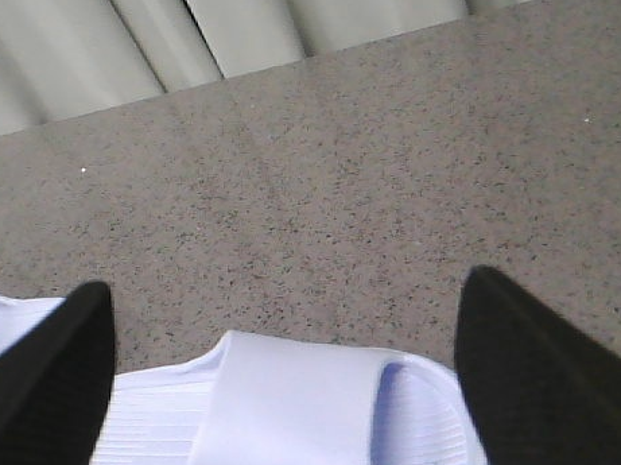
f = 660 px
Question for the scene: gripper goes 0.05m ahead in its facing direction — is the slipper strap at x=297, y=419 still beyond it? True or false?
True
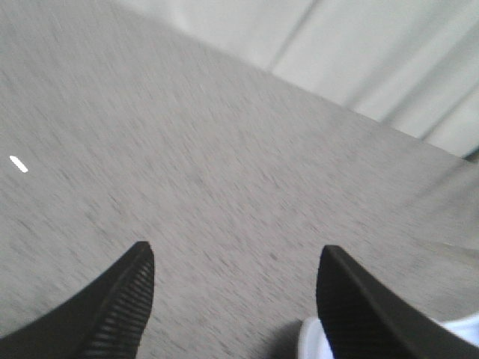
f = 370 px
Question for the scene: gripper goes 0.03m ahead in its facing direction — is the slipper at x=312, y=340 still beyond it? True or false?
True
